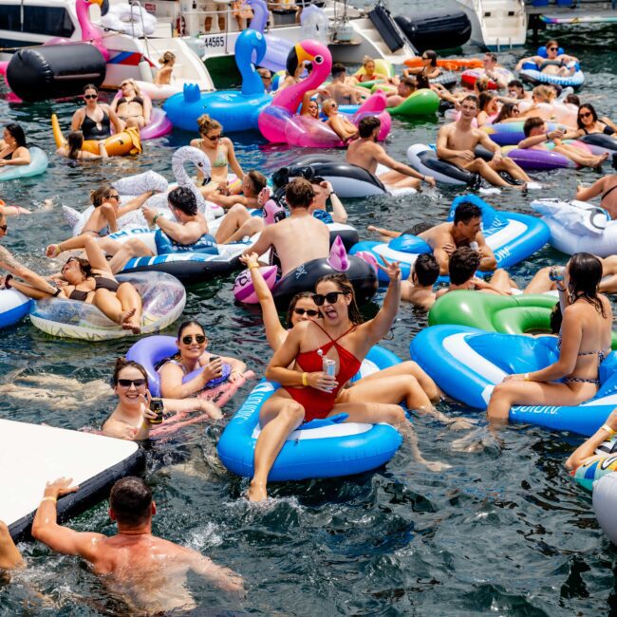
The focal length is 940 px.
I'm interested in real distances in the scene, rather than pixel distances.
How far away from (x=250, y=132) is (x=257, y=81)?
924mm

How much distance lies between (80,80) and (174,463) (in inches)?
542

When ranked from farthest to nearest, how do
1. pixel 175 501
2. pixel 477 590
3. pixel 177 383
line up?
pixel 177 383
pixel 175 501
pixel 477 590

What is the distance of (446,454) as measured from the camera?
6121mm

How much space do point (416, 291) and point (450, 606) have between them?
421cm

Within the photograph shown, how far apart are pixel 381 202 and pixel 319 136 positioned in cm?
323

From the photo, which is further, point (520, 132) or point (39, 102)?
point (39, 102)

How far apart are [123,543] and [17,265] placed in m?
4.35

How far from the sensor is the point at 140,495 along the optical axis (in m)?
4.50

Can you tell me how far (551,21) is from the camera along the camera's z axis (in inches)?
1053

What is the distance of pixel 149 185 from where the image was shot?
10562 mm

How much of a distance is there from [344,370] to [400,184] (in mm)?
6940

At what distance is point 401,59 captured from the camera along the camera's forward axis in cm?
2267

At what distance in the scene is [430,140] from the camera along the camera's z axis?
15562mm

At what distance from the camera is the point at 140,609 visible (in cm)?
446

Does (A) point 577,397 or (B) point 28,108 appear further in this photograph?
(B) point 28,108

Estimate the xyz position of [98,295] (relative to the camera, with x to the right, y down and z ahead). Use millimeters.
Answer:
(-1817, -111, 8078)

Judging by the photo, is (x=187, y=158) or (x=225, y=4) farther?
(x=225, y=4)

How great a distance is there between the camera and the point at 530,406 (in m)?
6.38

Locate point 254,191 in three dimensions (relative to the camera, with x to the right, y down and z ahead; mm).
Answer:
(-593, -1296, 10336)

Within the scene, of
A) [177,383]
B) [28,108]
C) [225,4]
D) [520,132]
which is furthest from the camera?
[225,4]

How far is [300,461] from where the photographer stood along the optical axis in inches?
223

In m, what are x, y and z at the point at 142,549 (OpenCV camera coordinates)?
(-0.80, 1.17, 4.53)
